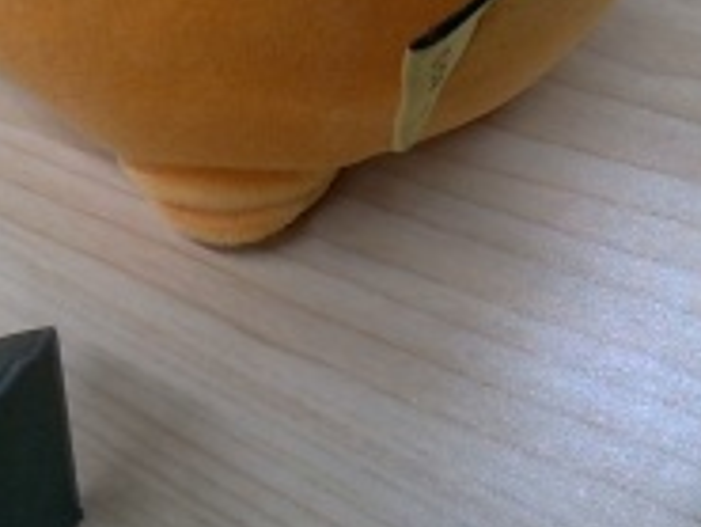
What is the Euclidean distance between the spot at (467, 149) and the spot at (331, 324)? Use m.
Best guess: 0.036 meters.
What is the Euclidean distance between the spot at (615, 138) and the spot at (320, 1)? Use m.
Best guess: 0.070 meters.
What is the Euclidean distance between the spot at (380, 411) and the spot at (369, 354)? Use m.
Best guess: 0.008 meters.
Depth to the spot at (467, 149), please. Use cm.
Estimated at 12.7 centimeters.
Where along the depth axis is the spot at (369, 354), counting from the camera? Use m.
Close to 0.111 meters.
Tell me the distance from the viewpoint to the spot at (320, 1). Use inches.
Looks like 2.8 inches.
